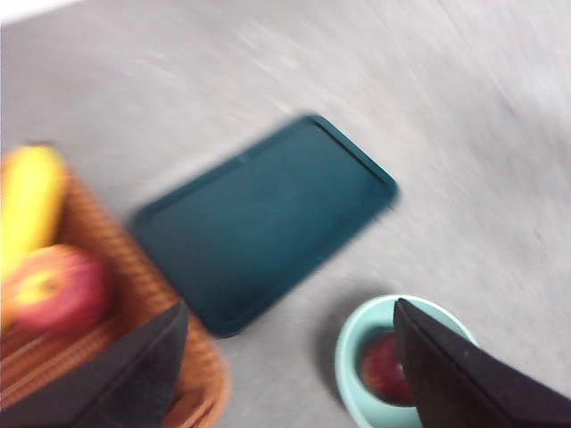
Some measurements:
- How long would a straight line from the plum near (385, 367) to the surface at (172, 88) be (m)? Digits only.
= 0.408
- Depth difference? the surface at (172, 88) vs. the plum near (385, 367). (in m) Digits only.
= 0.196
- Find which of the surface at (48, 188) and the surface at (533, 355) lies farther from the camera.
= surface at (533, 355)
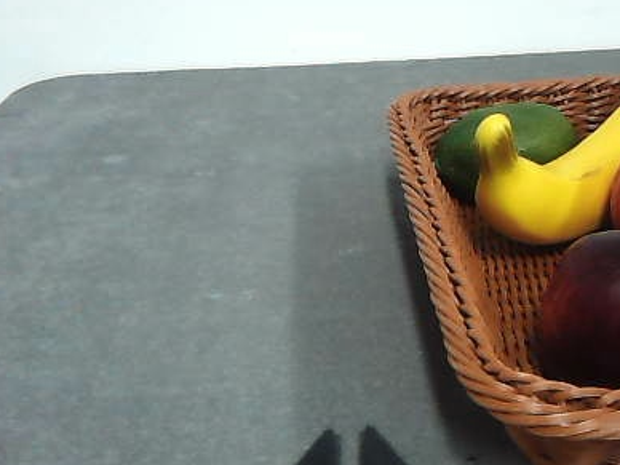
- How long would a straight line from the brown wicker basket near (577, 427) to the banana near (592, 155) be (m)? Digits only.
= 0.201
- Depth difference? the banana near (592, 155) vs. the brown wicker basket near (577, 427). (in m) Digits only.
= 0.164
- Find which of the surface at (184, 294) and the surface at (91, 449) lies farther from the camera.
= surface at (184, 294)
